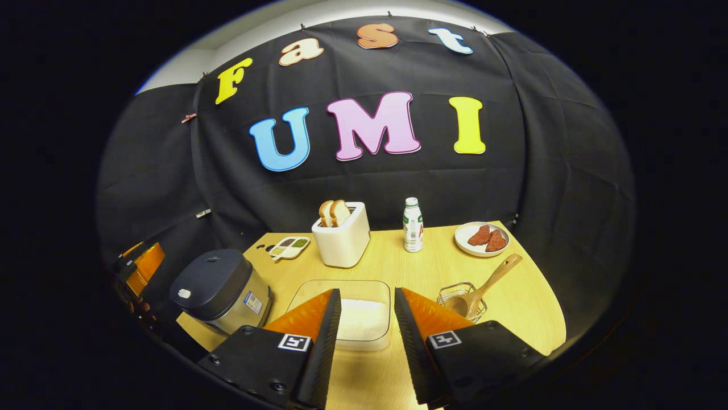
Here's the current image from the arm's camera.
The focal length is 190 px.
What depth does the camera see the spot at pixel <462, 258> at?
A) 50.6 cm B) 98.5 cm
A) 50.6 cm
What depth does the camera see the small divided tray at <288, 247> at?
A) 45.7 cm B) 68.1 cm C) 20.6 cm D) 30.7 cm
B) 68.1 cm
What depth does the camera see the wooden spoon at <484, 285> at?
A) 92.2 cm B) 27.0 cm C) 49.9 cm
B) 27.0 cm
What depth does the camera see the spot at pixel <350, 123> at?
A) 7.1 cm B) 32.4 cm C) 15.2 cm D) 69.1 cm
D) 69.1 cm
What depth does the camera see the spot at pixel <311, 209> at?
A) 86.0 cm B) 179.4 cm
A) 86.0 cm
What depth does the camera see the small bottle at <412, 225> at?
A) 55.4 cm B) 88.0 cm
A) 55.4 cm
